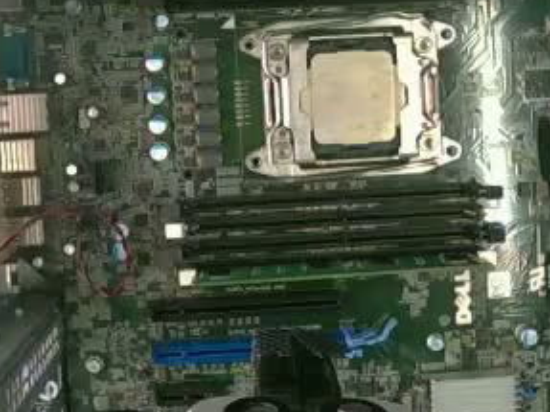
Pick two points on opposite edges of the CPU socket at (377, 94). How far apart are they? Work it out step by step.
Physical span ≈ 8.2 cm
Edge pixels: (266, 100), (438, 92)
Span in pixels = √((438 − 266)² + (100 − 92)²) = 172 px
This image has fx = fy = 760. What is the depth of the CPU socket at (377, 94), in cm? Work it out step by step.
Distance = focal length × physical span / span in pixels = 760 × 8.2 / 172 = 36.2 cm
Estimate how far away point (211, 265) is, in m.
0.35
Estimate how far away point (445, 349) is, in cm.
36.5
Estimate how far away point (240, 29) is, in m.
0.35
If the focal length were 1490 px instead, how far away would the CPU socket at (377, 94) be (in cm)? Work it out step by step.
Distance = focal length × physical span / span in pixels = 1490 × 8.2 / 172 = 71.0 cm
